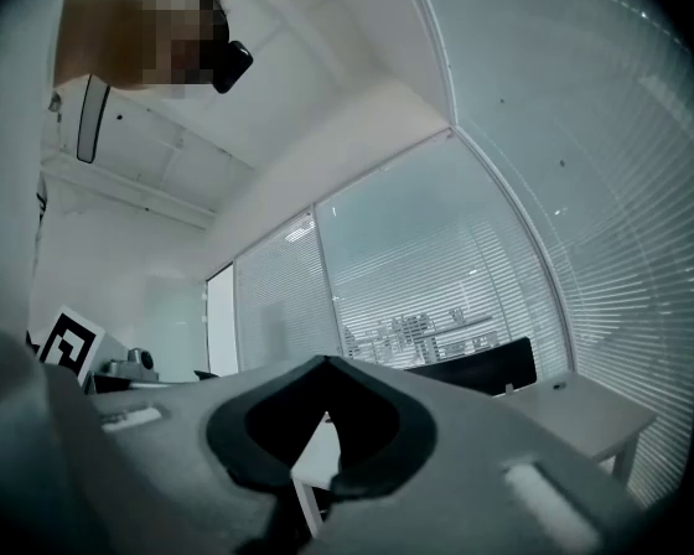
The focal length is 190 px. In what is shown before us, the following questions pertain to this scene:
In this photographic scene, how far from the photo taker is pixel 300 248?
1386mm

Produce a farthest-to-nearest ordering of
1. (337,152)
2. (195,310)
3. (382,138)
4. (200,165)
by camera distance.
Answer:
(195,310), (200,165), (337,152), (382,138)

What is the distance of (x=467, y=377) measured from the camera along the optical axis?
0.762 m

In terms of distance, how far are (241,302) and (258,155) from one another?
174.5cm

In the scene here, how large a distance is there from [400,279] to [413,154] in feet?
2.645

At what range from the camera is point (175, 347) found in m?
1.658

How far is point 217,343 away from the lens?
1835 mm

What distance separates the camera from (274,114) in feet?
4.827

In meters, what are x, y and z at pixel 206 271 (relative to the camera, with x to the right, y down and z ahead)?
(-1.933, -0.045, 2.164)

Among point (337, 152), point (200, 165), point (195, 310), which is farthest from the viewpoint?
point (195, 310)

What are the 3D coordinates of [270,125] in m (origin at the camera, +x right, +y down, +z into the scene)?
(-0.812, -1.671, 1.564)

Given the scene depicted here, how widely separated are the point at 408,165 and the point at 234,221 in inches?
78.30

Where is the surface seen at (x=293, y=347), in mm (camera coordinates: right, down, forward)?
(-383, 516, 1290)

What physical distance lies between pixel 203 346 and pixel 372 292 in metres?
2.285

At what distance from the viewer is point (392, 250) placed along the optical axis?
1042mm

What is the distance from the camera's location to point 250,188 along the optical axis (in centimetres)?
190.2

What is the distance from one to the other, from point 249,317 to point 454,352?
1.584 metres

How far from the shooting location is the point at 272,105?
4.547ft

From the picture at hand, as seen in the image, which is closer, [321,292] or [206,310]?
[321,292]

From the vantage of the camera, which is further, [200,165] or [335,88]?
[200,165]

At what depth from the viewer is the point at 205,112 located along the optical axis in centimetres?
115.5

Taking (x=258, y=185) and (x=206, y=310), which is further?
(x=206, y=310)

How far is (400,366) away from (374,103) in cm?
195.7
